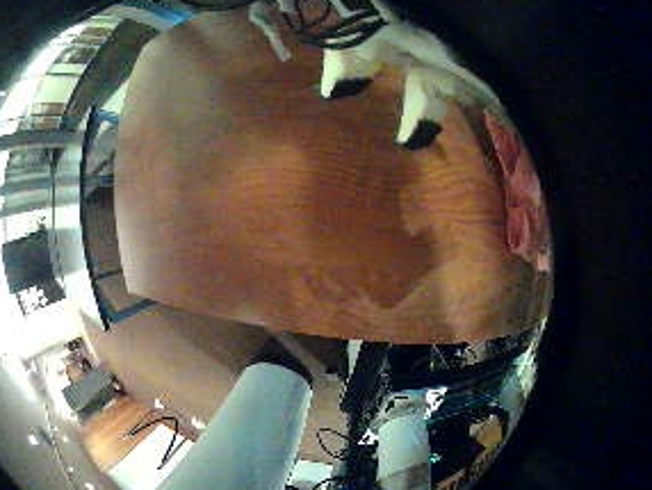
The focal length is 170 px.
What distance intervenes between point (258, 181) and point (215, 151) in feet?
0.196

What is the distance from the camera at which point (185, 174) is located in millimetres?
138

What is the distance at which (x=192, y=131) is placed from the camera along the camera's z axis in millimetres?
133

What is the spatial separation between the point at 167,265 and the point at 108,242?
2.051 metres

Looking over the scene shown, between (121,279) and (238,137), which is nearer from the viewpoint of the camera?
(238,137)

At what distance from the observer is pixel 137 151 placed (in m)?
0.128

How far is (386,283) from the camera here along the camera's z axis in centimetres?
15.6

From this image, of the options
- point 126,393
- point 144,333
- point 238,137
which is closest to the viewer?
point 238,137

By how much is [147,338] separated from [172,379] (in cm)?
65.5

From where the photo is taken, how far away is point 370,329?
0.161 metres

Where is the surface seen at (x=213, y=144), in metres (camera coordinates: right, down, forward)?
(-0.101, -0.109, 0.137)

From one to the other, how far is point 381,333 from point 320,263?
94mm

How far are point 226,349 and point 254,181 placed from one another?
4.462ft

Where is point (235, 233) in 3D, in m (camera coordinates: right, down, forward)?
(-0.083, -0.013, 0.147)

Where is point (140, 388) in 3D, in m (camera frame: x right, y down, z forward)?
(-3.241, 2.812, 1.130)

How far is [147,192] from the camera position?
136 mm

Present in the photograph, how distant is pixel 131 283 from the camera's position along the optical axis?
14.9 centimetres

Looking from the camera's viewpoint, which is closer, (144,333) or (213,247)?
(213,247)

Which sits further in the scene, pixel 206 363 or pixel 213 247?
pixel 206 363

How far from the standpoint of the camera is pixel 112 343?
39.48 inches

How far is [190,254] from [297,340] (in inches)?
38.38

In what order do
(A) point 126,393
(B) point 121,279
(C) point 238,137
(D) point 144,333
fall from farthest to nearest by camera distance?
(A) point 126,393 → (D) point 144,333 → (B) point 121,279 → (C) point 238,137

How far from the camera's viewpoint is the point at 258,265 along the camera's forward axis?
15.1 centimetres
